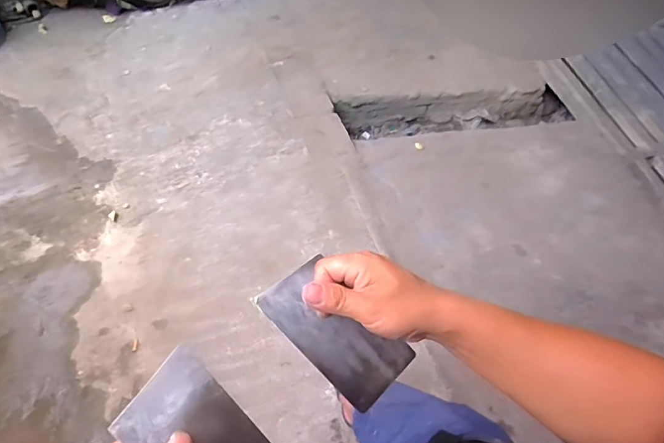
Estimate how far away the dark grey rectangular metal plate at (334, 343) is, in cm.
38.0
